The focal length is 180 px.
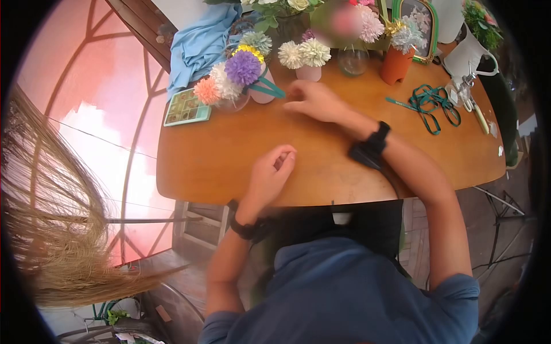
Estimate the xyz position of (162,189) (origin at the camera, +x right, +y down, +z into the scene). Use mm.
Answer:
(-333, 51, 465)

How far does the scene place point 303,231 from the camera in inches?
23.91

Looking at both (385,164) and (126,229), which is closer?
(385,164)

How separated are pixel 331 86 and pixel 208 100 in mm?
290

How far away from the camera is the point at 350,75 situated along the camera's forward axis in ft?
1.225

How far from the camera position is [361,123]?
0.259 meters

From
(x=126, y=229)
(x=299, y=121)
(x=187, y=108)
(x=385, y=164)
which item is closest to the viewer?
(x=385, y=164)

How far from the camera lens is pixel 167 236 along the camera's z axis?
1290 millimetres

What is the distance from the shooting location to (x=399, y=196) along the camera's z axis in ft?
0.976

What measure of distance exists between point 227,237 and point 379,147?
34.1cm

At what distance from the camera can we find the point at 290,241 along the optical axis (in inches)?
24.24

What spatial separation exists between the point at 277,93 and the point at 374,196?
28.2 cm

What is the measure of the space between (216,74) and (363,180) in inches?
15.41

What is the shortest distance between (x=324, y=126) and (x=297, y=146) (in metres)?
0.075

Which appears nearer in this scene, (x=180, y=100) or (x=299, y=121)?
(x=299, y=121)

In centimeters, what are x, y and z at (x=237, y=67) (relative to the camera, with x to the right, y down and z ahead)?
(-5.9, -18.2, 25.9)

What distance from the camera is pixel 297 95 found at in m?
0.369

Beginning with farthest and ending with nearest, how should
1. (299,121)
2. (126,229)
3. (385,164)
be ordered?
(126,229), (299,121), (385,164)

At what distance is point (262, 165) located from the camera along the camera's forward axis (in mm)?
320

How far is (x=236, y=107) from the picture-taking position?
16.46 inches

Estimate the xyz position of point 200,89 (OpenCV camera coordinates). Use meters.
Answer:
(-0.154, -0.181, 0.329)

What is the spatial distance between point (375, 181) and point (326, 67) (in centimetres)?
31.5
